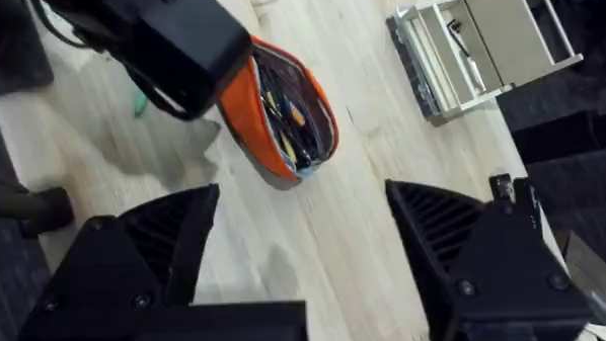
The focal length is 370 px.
Input: In terms of depth, which comes first from the camera: the spot at pixel x=435, y=177 or the bag near x=288, y=114?
Output: The bag near x=288, y=114.
Input: How far does the spot at pixel x=226, y=225 lie from the point of view of this shot? Round it.
Output: Approx. 50 cm.
Input: Along the viewing direction, how far away is the spot at pixel x=39, y=175? Round it.
Output: Approx. 44 cm.
Input: Straight-line distance, the spot at pixel x=226, y=225 to the bag near x=288, y=114? Round it.
Output: Approx. 18 cm.
Input: How far is the spot at pixel x=130, y=86 from me, looking through this camera? Round it.
Output: Approx. 49 cm.
Input: How far do you reckon the spot at pixel x=39, y=175 is from the spot at pixel x=130, y=86? Round it.
Output: Approx. 15 cm.
